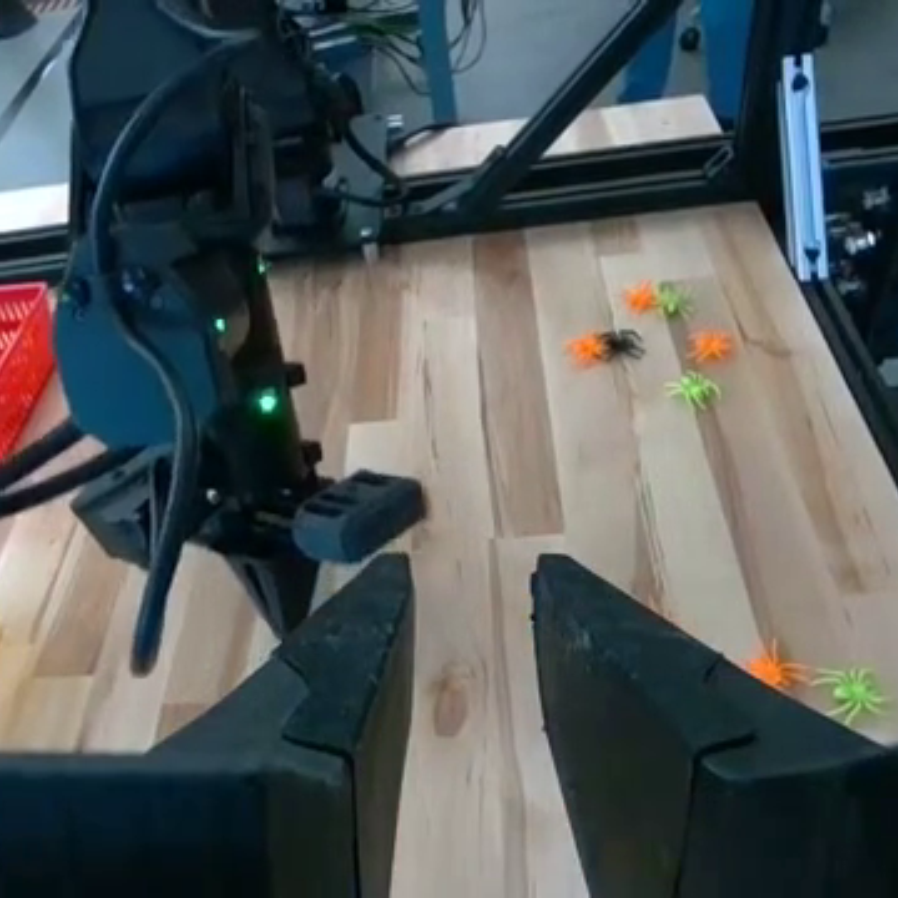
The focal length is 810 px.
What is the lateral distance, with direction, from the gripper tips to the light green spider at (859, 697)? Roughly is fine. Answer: That's 0.20 meters right.
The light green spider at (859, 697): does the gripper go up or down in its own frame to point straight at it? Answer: Go down.
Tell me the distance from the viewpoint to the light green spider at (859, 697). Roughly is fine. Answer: Roughly 0.37 meters from the viewpoint.
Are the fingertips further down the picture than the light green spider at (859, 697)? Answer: No.
